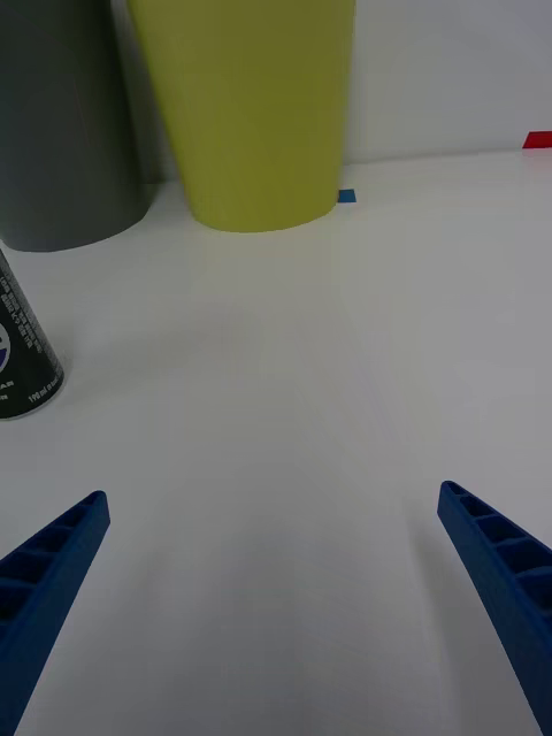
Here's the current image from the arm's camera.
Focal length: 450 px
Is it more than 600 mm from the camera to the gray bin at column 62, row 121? No
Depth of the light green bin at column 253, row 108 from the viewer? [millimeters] The depth is 348 mm.
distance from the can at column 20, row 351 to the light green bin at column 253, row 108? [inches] That's roughly 9.9 in.
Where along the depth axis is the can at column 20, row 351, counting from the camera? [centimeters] The depth is 24.0 cm.
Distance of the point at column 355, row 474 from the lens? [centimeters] Somewhere near 21.0 cm.
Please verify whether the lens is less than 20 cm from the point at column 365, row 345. No
